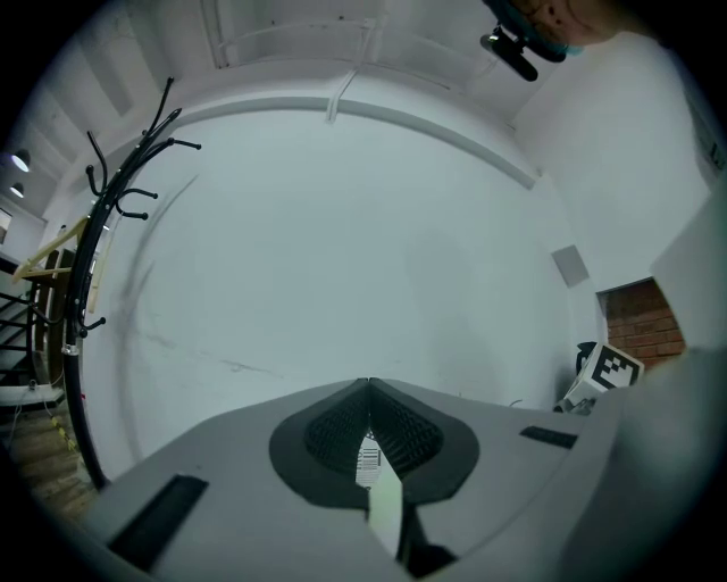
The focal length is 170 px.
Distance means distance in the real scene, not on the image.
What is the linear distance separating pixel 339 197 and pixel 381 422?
0.537 m

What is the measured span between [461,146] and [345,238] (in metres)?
0.871

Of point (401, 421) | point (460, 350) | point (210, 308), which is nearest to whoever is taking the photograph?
point (401, 421)

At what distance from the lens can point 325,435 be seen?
6.1 centimetres

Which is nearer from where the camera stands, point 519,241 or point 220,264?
point 220,264

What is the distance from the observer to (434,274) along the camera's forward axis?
18.46 inches

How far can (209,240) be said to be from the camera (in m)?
0.378

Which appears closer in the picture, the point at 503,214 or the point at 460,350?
the point at 460,350

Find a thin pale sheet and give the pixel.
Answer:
[386,512]

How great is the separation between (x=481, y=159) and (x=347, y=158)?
2.520ft

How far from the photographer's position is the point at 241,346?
0.341 metres

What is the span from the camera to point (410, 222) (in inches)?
19.52

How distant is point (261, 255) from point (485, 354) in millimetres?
691

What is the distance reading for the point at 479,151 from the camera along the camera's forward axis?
2.212ft

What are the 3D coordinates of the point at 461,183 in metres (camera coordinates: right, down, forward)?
(0.403, -0.458, 0.599)

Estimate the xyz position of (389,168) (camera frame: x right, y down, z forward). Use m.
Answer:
(0.083, -0.444, 0.539)

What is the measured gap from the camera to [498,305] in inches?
19.32

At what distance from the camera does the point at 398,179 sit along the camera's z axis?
0.533m

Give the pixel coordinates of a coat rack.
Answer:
(95, 225)
